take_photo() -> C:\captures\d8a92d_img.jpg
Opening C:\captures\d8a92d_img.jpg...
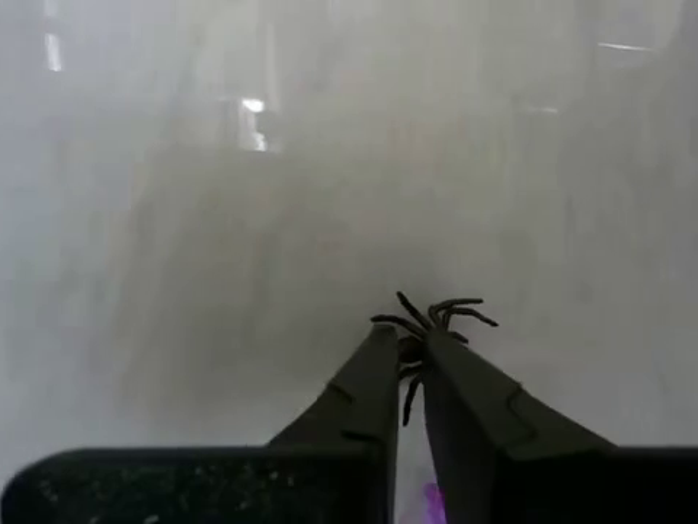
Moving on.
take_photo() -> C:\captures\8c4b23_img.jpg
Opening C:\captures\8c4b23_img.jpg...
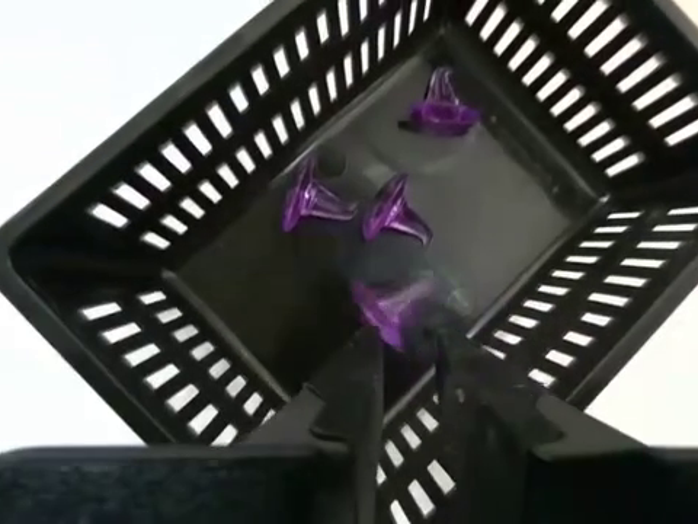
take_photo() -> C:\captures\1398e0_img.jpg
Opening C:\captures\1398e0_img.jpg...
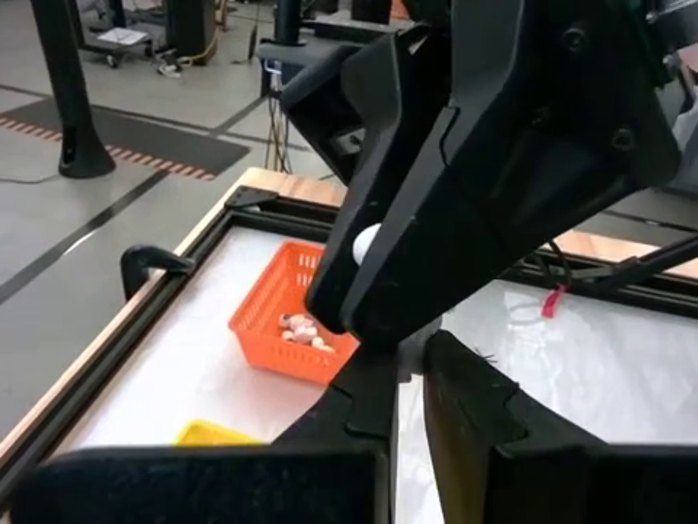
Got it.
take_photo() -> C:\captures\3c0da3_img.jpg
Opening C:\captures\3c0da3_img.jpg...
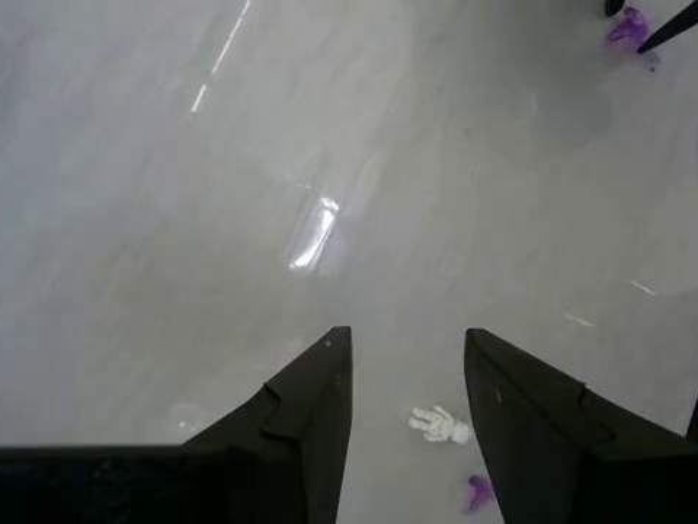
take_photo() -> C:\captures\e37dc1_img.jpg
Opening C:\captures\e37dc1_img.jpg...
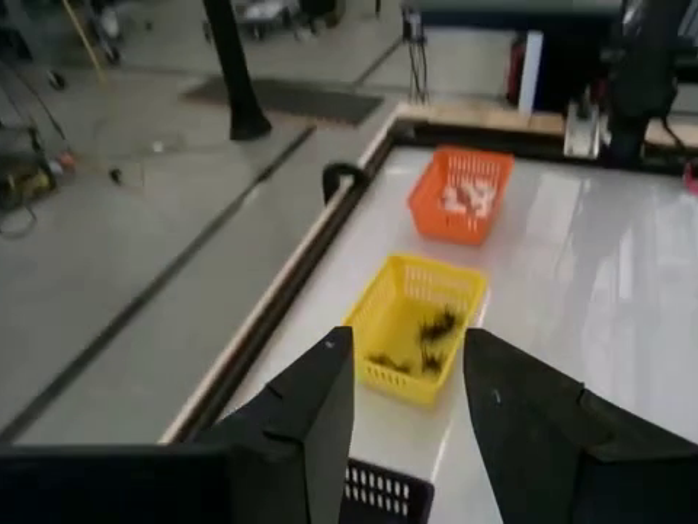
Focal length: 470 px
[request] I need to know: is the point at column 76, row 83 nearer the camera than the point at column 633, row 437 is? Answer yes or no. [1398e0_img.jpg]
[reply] No
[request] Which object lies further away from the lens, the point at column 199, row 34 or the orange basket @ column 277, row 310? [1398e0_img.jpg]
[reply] The point at column 199, row 34
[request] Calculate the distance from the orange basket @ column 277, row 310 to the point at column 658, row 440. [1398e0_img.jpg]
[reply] 39.3 cm
